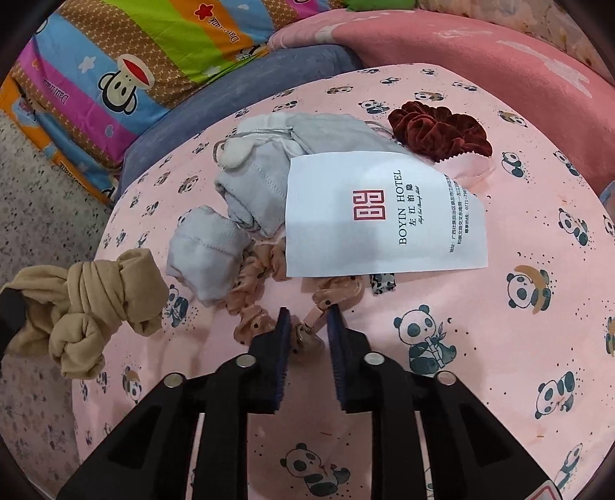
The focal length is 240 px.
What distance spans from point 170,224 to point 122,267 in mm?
145

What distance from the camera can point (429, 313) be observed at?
106 millimetres

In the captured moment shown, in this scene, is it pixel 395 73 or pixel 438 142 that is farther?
pixel 395 73

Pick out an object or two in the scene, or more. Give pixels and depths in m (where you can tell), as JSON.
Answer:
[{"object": "grey socks", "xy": [250, 181], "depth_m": 0.131}, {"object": "hotel paper", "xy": [384, 215], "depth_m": 0.105}, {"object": "red scrunchie", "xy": [438, 131], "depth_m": 0.123}, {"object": "peach scrunchie", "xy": [253, 292], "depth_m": 0.142}, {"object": "beige stocking", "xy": [92, 304]}]

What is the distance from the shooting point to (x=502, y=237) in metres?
0.107

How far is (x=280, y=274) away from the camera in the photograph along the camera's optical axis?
0.462 feet

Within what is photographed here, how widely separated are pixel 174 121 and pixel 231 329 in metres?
0.603

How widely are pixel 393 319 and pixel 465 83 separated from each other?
31.9 cm

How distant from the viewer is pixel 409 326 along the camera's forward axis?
0.348 feet

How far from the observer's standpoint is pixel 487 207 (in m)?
0.118

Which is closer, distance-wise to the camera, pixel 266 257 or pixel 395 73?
pixel 266 257

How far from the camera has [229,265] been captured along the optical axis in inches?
5.49

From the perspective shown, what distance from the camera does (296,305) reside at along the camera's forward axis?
13.2 cm

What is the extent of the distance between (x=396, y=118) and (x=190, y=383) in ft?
0.686

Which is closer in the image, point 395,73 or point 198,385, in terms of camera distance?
point 198,385

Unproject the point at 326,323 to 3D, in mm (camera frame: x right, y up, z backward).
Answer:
(9, -33, -121)

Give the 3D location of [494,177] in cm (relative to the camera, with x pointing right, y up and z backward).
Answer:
(13.3, 5.8, -12.5)

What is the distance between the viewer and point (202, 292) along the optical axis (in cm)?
13.5
